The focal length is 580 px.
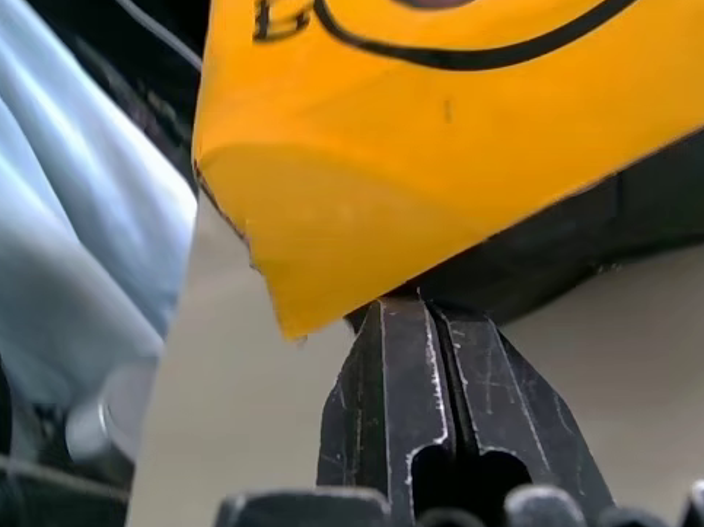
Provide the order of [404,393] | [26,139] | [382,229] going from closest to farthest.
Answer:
1. [404,393]
2. [382,229]
3. [26,139]

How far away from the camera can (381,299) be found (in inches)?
3.72

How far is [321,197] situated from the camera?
9.6 cm

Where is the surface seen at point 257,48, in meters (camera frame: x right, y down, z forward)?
(-0.019, -0.043, 0.116)

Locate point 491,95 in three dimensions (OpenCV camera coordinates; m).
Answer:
(0.021, -0.026, 0.088)

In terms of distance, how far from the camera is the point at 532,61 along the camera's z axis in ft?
0.283

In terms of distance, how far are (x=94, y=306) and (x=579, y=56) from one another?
0.550 meters

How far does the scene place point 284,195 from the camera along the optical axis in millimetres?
98

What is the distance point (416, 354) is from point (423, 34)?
0.056 m

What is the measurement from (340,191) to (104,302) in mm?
527

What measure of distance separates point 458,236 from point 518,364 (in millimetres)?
24

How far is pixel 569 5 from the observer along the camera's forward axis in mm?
88

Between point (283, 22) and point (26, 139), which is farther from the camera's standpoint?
point (26, 139)

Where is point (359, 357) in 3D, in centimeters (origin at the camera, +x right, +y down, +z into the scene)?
(0.1, 1.3, 8.1)

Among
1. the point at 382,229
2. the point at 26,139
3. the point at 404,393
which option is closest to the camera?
the point at 404,393

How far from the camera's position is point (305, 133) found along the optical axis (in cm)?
9.8

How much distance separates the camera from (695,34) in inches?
3.19

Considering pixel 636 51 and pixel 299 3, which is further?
pixel 299 3

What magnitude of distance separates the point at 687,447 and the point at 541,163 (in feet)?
0.214

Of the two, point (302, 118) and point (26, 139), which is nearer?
point (302, 118)

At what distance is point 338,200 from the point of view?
0.095 metres

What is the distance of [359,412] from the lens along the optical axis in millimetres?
67

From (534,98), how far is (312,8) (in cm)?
5.3
